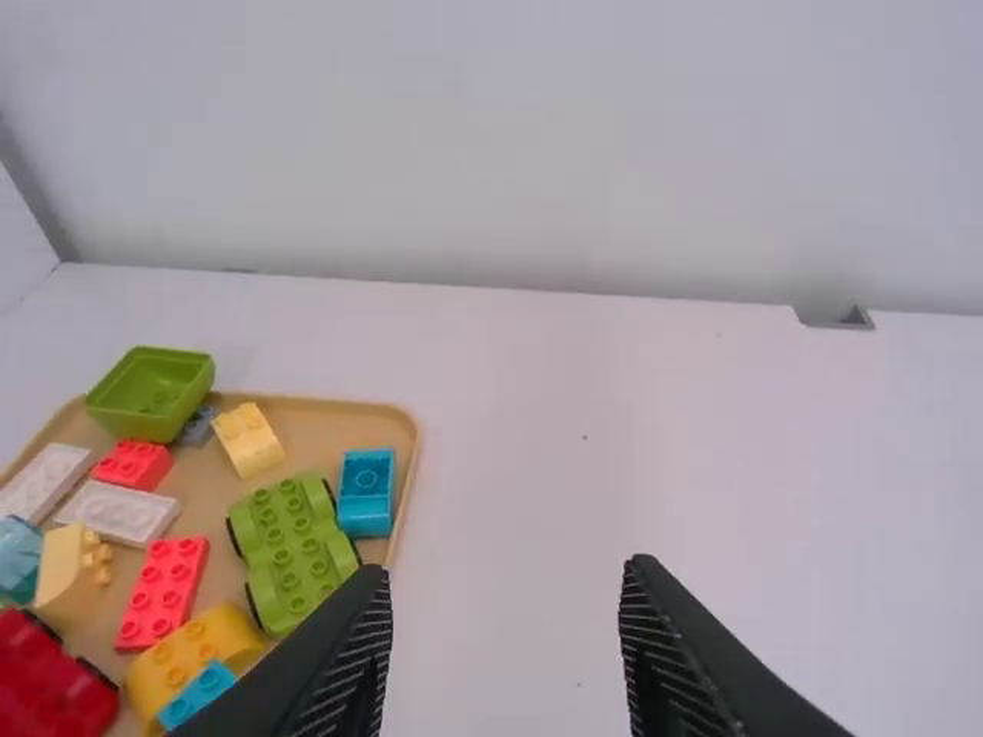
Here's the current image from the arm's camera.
you're the gripper. is the red brick at (162, 593) less than 41 centimetres from your fingertips? Return a boolean.
true
How far away from the viewer does the blue brick at (366, 492) sit in centimetres? Tell me briefly.
Roughly 36.9 centimetres from the viewpoint.
Would the hand remain short of the pale yellow brick at (248, 438) following a 50 centimetres forward move along its axis? Return a boolean.
false
What side-to-side motion aligns the claw with the pale yellow brick at (248, 438) in centimetres? Tell me briefly.
Something like 17.3 centimetres left.
